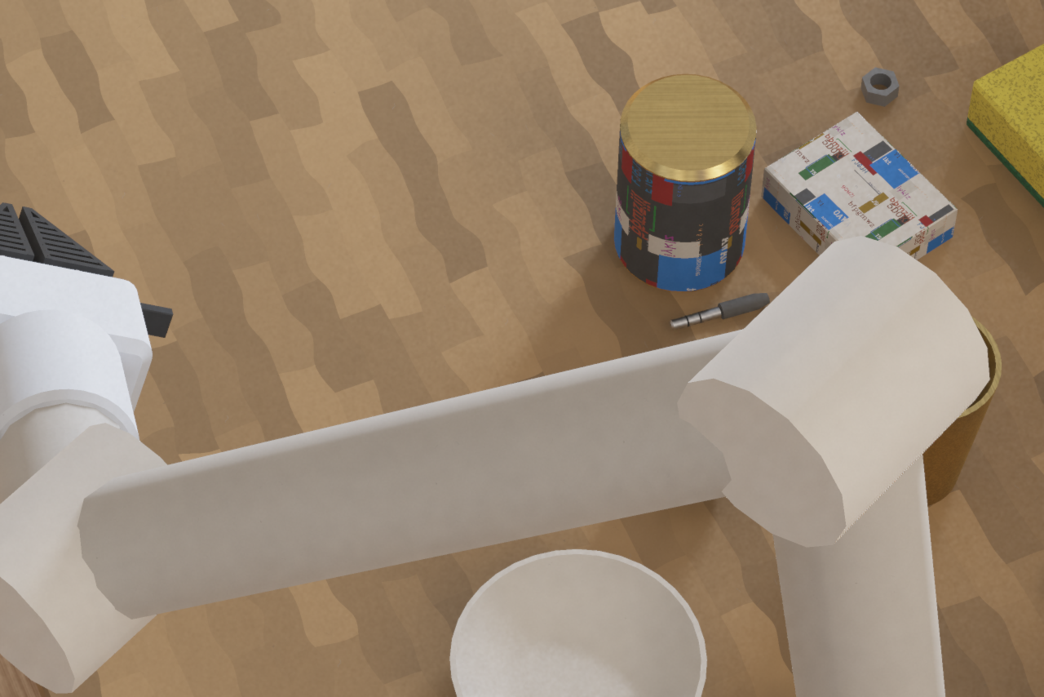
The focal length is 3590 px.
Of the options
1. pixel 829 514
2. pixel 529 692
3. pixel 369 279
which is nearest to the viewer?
pixel 829 514

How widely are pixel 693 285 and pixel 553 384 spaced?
0.731m

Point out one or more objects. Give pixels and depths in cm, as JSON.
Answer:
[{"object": "box", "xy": [857, 192], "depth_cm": 202.0}, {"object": "can", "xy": [683, 182], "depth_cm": 192.6}]

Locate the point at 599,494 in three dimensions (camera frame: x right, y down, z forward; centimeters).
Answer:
(2.7, 5.1, 126.5)

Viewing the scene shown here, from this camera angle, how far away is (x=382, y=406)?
1.967m

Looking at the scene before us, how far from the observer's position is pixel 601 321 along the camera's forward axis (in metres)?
2.002

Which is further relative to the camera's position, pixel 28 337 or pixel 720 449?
pixel 28 337

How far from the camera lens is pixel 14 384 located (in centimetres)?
147.7

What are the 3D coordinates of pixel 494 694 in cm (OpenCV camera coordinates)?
(-1.4, 17.9, 185.5)

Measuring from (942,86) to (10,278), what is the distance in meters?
0.730

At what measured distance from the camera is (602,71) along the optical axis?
2.104m

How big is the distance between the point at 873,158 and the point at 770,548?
253 millimetres

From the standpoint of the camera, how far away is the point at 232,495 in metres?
1.347

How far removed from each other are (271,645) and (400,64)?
397 millimetres

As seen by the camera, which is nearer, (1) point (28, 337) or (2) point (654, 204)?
(1) point (28, 337)

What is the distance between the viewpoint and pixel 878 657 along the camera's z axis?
4.267 feet

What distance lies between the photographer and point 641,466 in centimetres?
125.0

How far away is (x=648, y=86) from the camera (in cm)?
195.7
